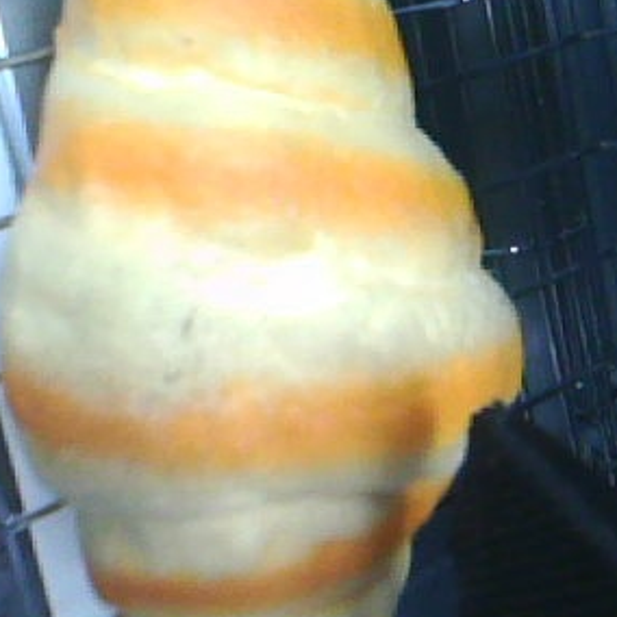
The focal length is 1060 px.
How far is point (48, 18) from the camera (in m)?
0.199
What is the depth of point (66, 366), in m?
0.138
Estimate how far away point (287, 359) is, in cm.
13.3
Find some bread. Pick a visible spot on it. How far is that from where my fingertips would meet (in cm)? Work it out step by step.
Where the fingertips would meet: at (178, 498), depth ≈ 11.7 cm
Bread: at (261, 331), depth ≈ 13.3 cm
Forward = object depth − fingertip depth = 13.3 − 11.7 = 1.6 cm
Right of the fingertips ≈ 1.1 cm
Down from the fingertips ≈ -1.7 cm
Distance = √(forward² + right² + down²) = √(1.6² + 1.1² + (-1.7)²) = 2.6 cm
